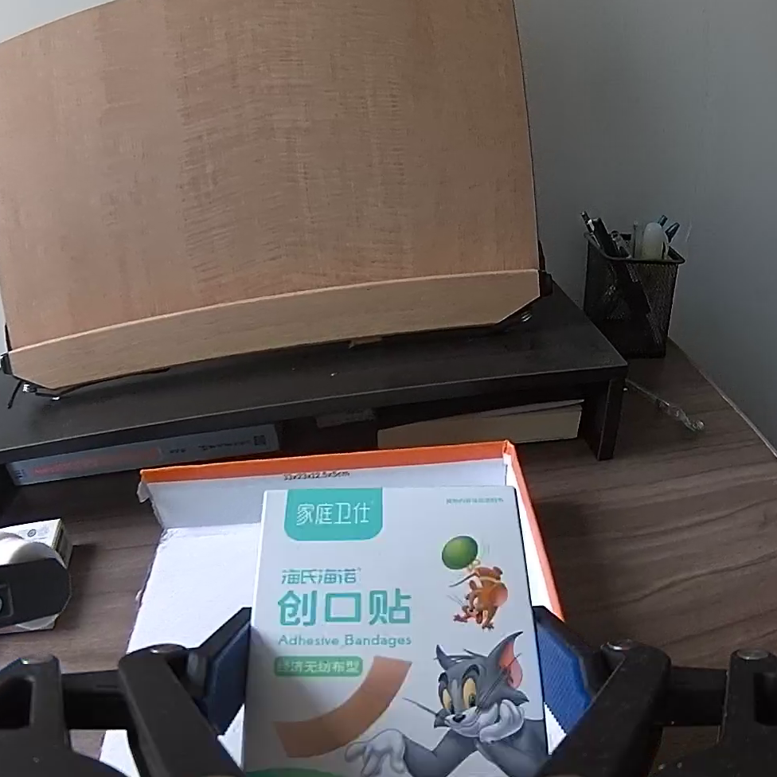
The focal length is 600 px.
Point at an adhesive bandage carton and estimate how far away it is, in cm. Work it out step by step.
Location: (392, 642)
Edges: (251, 634), (535, 641)
Apparent size = √((535 - 251)² + (641 - 634)²) = 284 px
Actual size ≈ 6.1 cm
Depth = focal length × actual size / apparent size = 600 × 6.1 / 284 = 12.9 cm
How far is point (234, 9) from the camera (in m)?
0.29
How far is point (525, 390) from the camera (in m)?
0.38
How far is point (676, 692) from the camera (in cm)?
8.4
